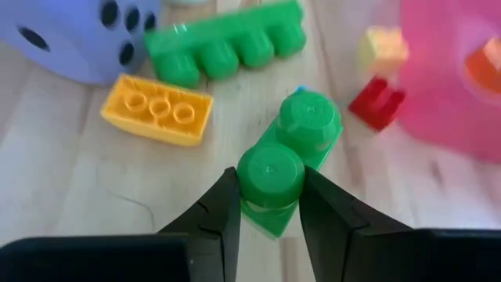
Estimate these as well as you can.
So to get the yellow brick near (156, 110) to the small green two-stud brick near (290, 157), are we moving it closer to the camera or farther from the camera?
closer
Seen from the wrist camera, is moving the yellow brick near (156, 110) toward the small green two-stud brick near (290, 157) a move to the right or to the left?
right
is the yellow brick near (156, 110) more than 8 cm across
no
Image question: is the yellow brick near (156, 110) up or down from the small green two-stud brick near (290, 157)?
up
